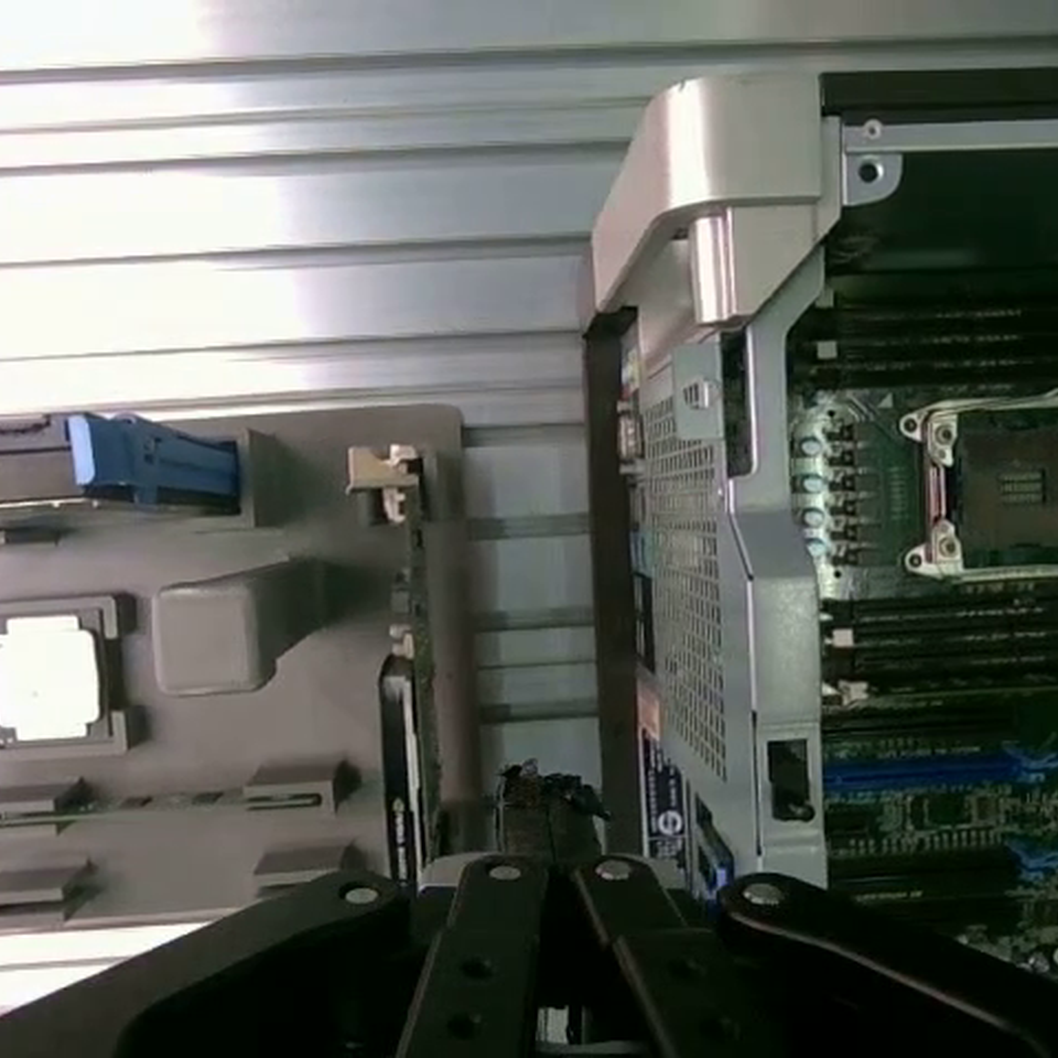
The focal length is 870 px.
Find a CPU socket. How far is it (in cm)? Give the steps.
Location: (1021, 468)
Edges: (1012, 400), (1019, 578)
Apparent span = √((1019 − 1012)² + (578 − 400)²) = 178 px
True span ≈ 7.5 cm
Depth = focal length × true span ÷ apparent span = 870 × 7.5 ÷ 178 = 36.7 cm
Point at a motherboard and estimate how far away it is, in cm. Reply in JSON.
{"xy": [1001, 430], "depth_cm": 35.8}
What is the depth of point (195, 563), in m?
0.362
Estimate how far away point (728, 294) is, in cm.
21.1
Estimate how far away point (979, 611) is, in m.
0.360
